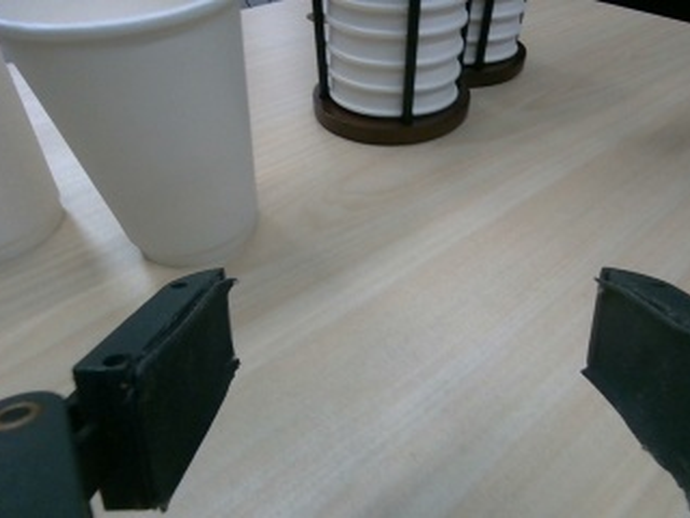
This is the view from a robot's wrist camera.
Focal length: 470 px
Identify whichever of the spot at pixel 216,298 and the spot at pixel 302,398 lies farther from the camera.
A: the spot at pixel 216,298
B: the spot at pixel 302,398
B
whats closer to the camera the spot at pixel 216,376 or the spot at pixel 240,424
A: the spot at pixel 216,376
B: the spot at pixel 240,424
A
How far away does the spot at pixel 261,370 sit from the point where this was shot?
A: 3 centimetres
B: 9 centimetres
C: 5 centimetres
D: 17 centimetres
D
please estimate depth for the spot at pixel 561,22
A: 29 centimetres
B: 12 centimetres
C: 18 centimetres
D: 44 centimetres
D
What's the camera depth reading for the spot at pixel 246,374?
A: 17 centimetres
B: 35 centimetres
A
